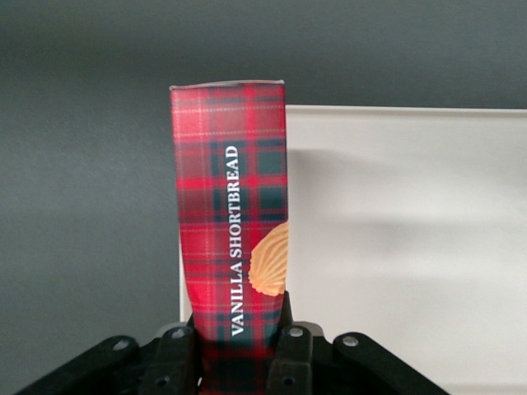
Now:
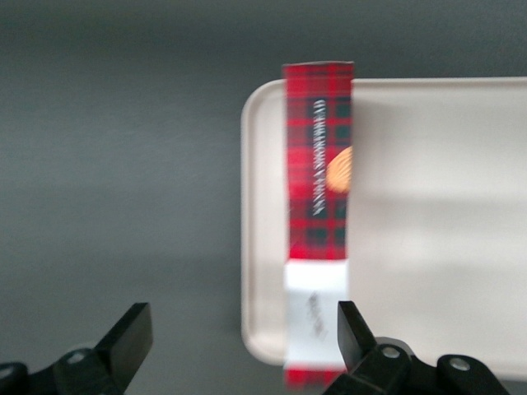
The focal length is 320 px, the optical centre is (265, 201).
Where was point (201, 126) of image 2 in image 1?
[135, 148]
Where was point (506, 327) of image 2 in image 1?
[442, 347]
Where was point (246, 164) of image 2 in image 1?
hidden
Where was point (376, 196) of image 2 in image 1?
[315, 219]
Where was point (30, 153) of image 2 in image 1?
out of view
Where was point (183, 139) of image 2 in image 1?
[115, 162]
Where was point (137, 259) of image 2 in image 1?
[62, 292]
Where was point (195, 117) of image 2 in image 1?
[129, 139]
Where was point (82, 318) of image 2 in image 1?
out of view
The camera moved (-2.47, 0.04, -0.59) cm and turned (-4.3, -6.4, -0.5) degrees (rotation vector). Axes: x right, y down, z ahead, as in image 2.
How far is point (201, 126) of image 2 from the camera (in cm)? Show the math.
Same point in image 1: (135, 148)
Lens distortion: small
Without the rotation = (135, 148) rotated by (4.3, 6.4, 0.5) degrees = (174, 124)
Parallax in x = 174 − 201 = -27 px
Pixels from centre = 174 − 265 = -91 px
Depth = (focal length × move right − pixels from centre × move ahead) ÷ parallax = (320 × (-2.47) − (-91) × (-0.59)) ÷ (-27) = (-790.4 − 53.69) ÷ (-27) = -844.09 ÷ (-27) = 31.3 cm
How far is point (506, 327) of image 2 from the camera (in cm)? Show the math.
Same point in image 1: (442, 347)
Lens distortion: small
Without the rotation = (442, 347) rotated by (4.3, 6.4, 0.5) degrees = (484, 330)
Parallax in x = 484 − 506 = -22 px
Pixels from centre = 484 − 265 = 219 px
Depth = (focal length × move right − pixels from centre × move ahead) ÷ parallax = (320 × (-2.47) − 219 × (-0.59)) ÷ (-22) = (-790.4 − (-129.21)) ÷ (-22) = -661.19 ÷ (-22) = 30.1 cm
